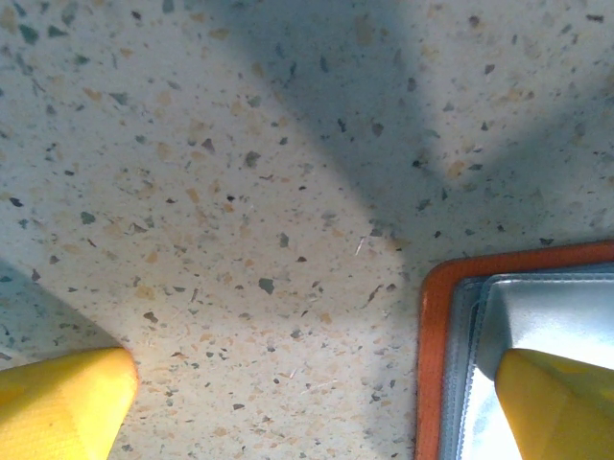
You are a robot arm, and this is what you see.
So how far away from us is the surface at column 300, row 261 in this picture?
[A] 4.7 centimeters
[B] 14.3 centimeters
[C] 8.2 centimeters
C
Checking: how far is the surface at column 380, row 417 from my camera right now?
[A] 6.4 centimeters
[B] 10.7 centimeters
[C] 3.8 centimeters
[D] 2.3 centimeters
B
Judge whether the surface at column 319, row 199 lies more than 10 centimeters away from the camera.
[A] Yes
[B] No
B
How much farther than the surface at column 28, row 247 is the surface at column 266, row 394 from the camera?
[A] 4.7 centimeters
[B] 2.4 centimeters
B
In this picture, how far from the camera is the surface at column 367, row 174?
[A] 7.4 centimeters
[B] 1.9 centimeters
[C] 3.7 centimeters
A
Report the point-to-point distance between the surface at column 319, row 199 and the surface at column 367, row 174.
1.1 centimeters
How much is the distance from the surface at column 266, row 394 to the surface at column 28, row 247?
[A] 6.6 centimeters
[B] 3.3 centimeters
A
